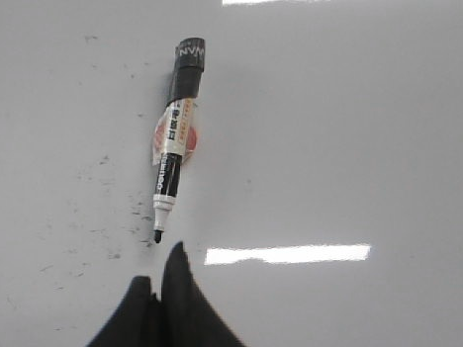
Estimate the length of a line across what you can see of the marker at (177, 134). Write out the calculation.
True size: about 13.9 cm
Edge pixels: (159, 243), (193, 38)
Size in the image = sqrt((193 - 159)^2 + (243 - 38)^2) = 208 px
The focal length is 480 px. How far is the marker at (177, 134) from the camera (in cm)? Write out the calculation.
Distance = focal length * true size / size in the image = 480 * 13.9 / 208 = 32.1 cm
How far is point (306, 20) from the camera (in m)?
0.36
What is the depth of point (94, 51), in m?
0.36
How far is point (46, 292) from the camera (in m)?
0.33
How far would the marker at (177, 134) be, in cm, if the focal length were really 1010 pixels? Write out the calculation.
Distance = focal length * true size / size in the image = 1010 * 13.9 / 208 = 67.5 cm
